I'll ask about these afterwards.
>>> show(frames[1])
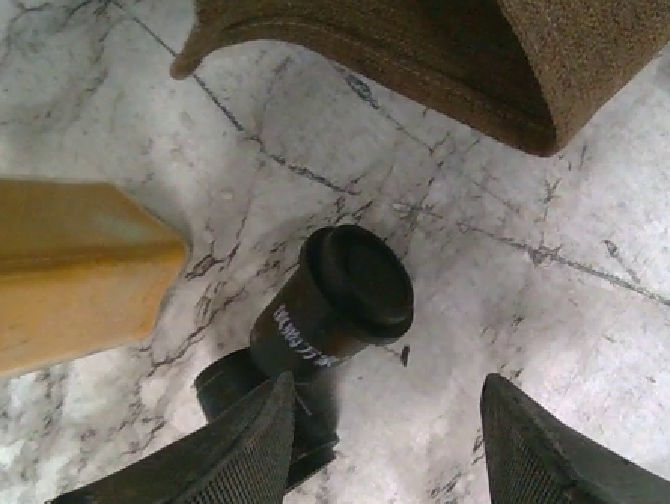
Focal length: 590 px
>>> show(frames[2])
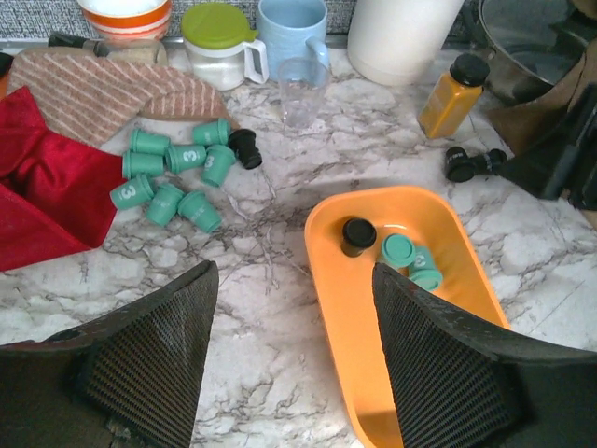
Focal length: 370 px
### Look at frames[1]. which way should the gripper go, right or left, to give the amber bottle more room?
right

